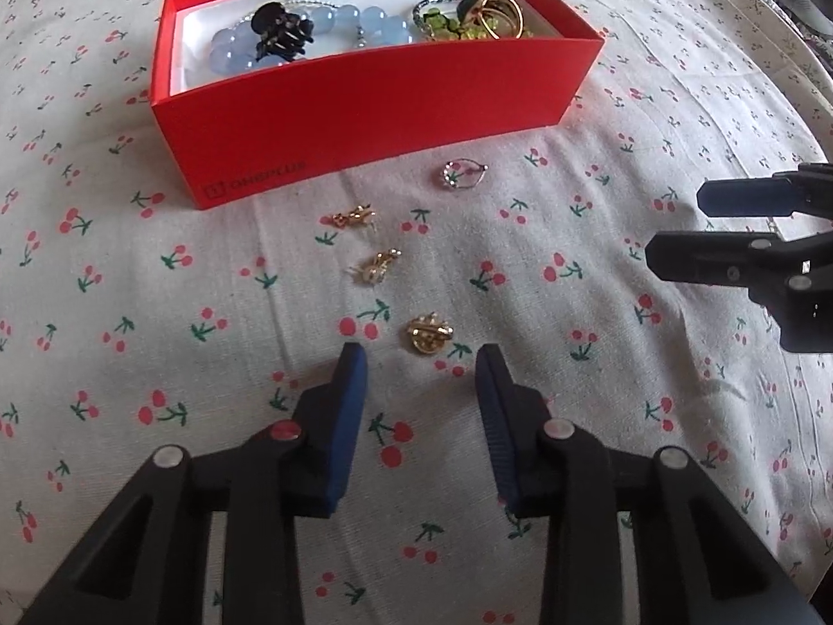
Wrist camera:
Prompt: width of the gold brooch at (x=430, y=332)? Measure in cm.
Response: About 1.4 cm.

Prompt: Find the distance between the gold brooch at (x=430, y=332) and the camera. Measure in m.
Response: About 0.131 m.

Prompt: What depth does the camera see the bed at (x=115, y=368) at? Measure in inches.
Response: About 4.0 in.

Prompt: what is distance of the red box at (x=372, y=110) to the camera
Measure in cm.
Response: About 13.3 cm.

